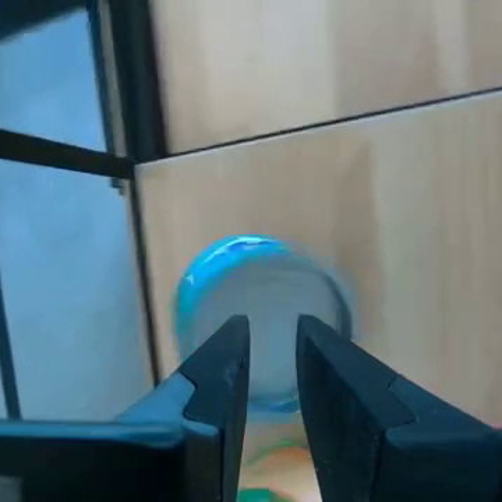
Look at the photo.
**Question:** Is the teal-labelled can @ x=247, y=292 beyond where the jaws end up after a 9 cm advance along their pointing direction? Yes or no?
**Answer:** No.

